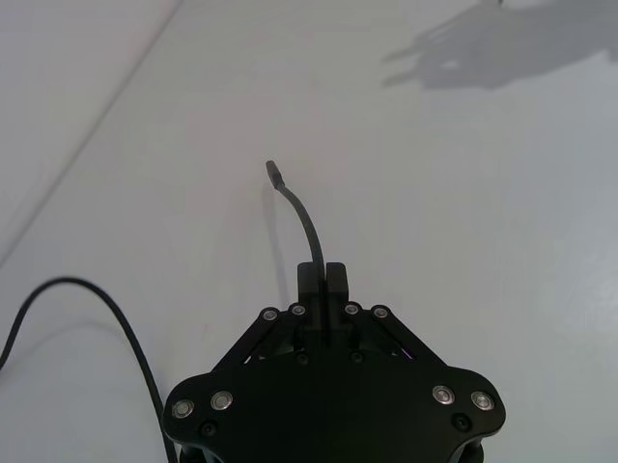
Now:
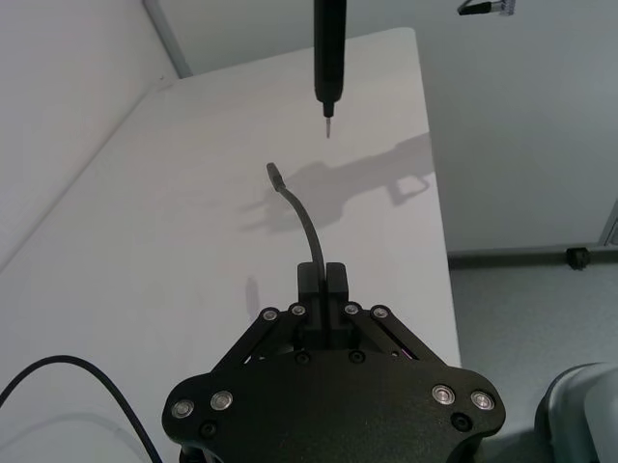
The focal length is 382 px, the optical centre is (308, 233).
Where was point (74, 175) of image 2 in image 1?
[152, 39]
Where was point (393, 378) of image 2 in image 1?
on the gripper
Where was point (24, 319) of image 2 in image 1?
[112, 197]
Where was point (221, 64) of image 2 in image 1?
out of view
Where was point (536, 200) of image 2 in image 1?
out of view
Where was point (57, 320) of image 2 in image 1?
[142, 202]
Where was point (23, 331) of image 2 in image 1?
[111, 209]
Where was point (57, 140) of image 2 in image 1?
out of view
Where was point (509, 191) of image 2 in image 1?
out of view
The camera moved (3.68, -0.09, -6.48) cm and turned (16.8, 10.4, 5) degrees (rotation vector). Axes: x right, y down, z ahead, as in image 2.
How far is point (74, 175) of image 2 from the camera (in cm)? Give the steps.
In image 1: (152, 39)
Lens distortion: small
Without the rotation = (152, 39) rotated by (-16.8, -10.4, -5) degrees = (72, 170)
Parallax in y = 170 - 175 = -5 px, too small to triangulate
Depth by eye ≈ 65.8 cm
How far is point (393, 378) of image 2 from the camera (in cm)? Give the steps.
In image 1: it moves with the camera, so can't triangulate
Depth by eye ≈ 11.2 cm
